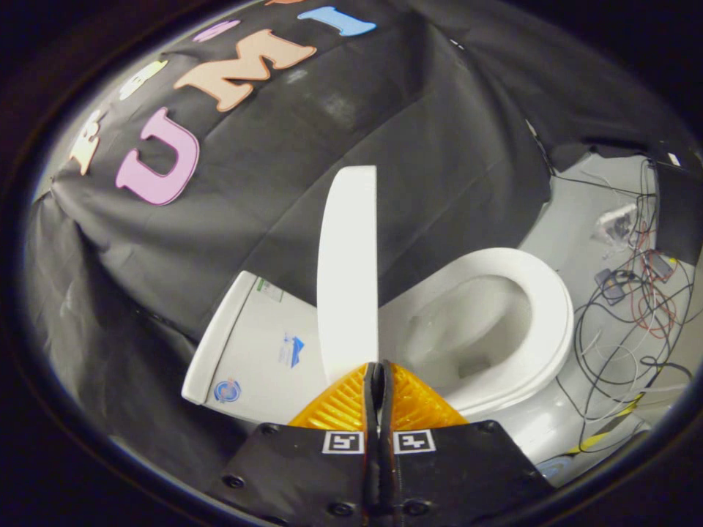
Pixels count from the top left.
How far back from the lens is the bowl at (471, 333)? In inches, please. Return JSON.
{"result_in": 17.6}
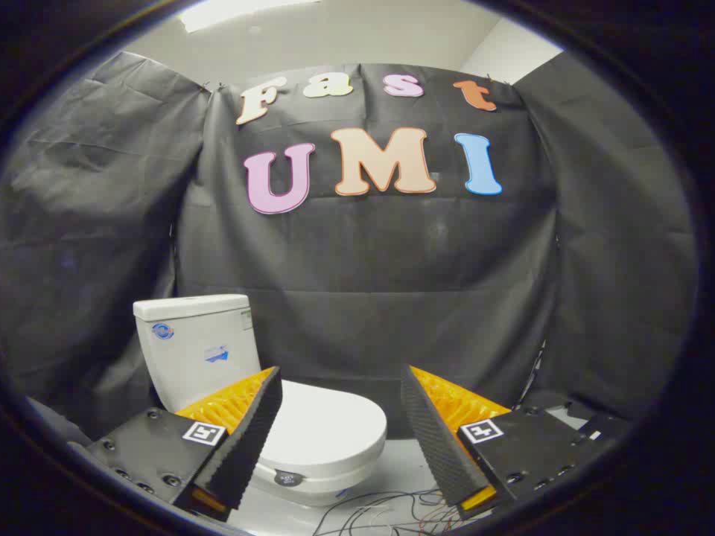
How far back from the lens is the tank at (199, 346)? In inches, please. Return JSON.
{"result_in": 19.5}
